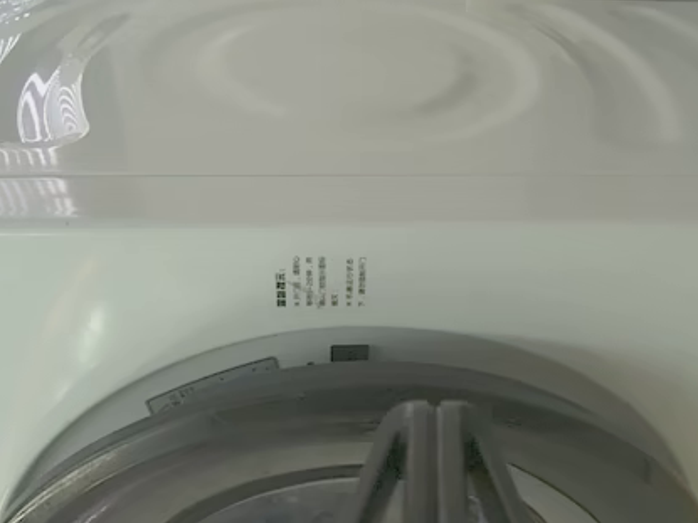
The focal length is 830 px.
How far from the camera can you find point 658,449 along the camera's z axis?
44.2cm

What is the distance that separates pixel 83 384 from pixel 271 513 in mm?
126

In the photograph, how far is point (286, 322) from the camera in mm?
423

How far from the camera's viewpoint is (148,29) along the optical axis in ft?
2.195

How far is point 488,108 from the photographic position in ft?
1.767

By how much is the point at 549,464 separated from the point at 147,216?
0.241 meters

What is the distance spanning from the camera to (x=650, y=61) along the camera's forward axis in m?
0.626

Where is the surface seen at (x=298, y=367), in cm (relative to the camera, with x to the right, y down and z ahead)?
(-2.8, 5.6, 43.3)

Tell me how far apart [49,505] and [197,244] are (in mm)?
156

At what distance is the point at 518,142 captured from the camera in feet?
1.617

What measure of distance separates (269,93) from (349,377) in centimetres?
21.7

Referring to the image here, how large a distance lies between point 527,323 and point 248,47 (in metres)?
0.316

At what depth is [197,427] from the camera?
41.8 centimetres

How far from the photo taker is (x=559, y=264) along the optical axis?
0.417 metres

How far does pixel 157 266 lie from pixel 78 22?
13.83 inches

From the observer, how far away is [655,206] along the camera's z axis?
0.424m

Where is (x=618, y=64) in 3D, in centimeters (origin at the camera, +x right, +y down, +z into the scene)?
(19.8, -14.5, 62.2)

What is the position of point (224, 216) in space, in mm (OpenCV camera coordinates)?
(-62, -22, 422)
